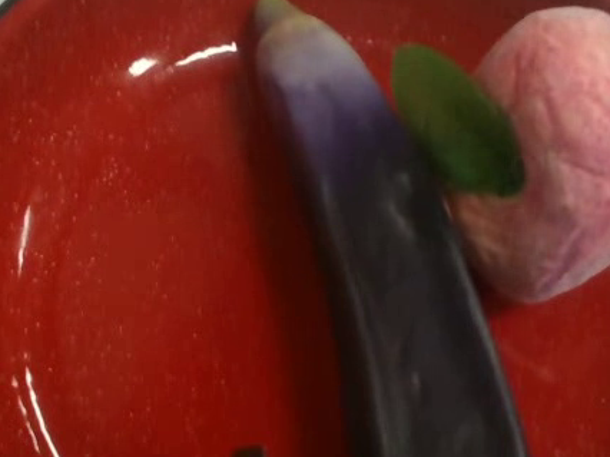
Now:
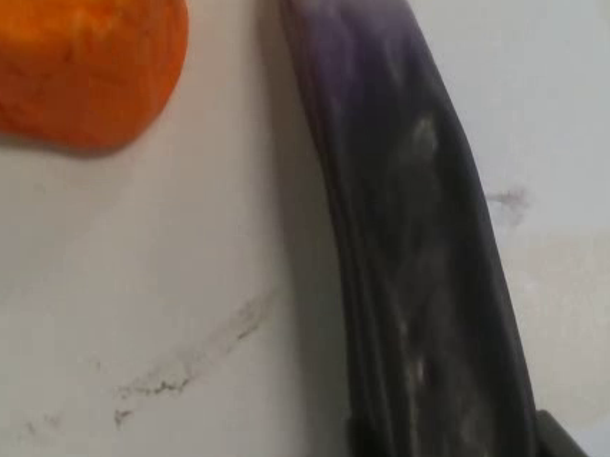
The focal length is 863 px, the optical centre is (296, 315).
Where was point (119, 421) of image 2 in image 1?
out of view
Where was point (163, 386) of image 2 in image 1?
out of view
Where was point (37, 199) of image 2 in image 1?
out of view
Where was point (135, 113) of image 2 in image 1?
out of view
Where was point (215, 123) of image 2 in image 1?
out of view
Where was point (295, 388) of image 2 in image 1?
out of view
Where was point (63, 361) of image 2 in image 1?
out of view
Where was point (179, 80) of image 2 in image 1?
out of view
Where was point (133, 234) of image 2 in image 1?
out of view
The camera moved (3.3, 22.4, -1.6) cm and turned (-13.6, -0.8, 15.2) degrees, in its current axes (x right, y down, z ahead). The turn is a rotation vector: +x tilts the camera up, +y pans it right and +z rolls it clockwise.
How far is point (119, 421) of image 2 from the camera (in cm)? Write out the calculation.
Match in image 1: out of view, so can't triangulate
Depth ~ 20.9 cm
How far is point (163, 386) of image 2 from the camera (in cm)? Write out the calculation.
Match in image 1: out of view, so can't triangulate
Depth ~ 21.2 cm
